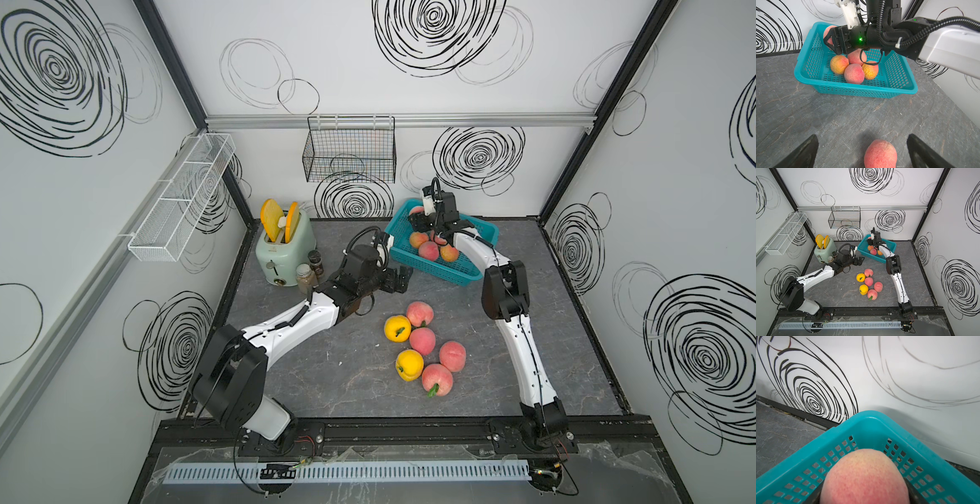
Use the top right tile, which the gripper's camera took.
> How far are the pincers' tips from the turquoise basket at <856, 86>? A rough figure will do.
16cm
